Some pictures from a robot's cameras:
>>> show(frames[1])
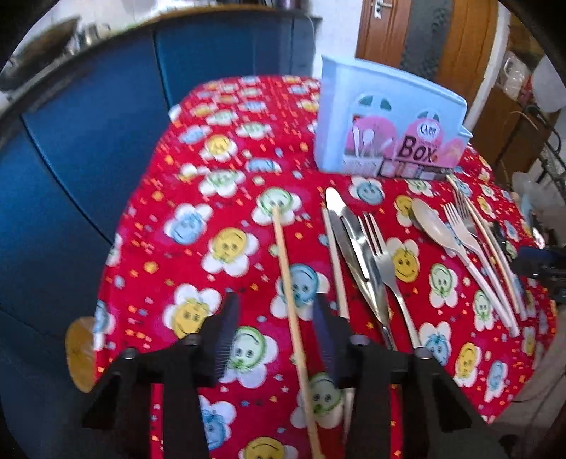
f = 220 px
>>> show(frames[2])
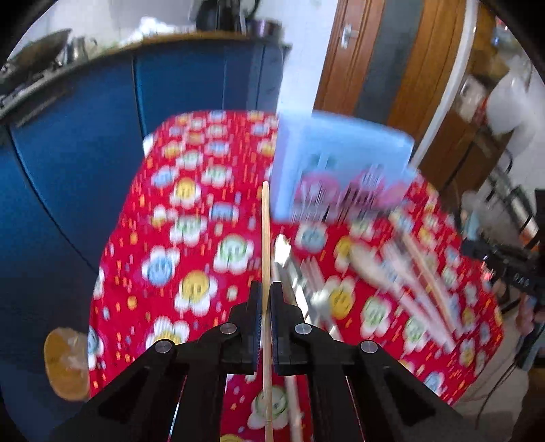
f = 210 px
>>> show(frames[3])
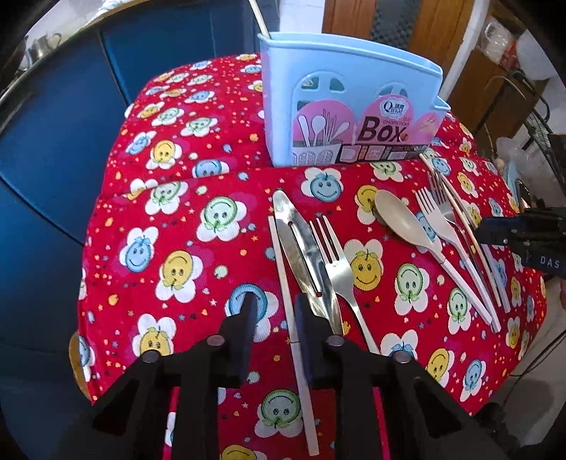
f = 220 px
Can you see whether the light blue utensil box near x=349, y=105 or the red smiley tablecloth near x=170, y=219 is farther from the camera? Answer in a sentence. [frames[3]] The red smiley tablecloth is farther.
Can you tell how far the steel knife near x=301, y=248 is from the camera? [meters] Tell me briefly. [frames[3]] Roughly 0.150 m from the viewpoint.
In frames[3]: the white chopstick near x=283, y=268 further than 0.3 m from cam no
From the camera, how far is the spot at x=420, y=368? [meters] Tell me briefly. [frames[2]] 0.139 m or so.
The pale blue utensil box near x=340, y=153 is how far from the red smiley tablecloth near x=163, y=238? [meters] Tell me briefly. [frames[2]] Around 0.197 m, point to point.
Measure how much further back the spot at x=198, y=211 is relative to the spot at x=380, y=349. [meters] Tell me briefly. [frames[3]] About 0.039 m.
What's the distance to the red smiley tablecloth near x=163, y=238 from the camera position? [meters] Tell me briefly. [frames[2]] About 0.202 m from the camera.
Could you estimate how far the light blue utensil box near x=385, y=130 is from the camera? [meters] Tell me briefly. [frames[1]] 0.160 m.
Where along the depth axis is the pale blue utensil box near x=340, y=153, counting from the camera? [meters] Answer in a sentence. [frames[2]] I'd say 0.182 m.
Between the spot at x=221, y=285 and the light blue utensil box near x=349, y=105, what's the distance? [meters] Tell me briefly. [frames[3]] Approximately 0.159 m.
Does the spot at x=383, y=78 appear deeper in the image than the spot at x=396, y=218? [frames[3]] no
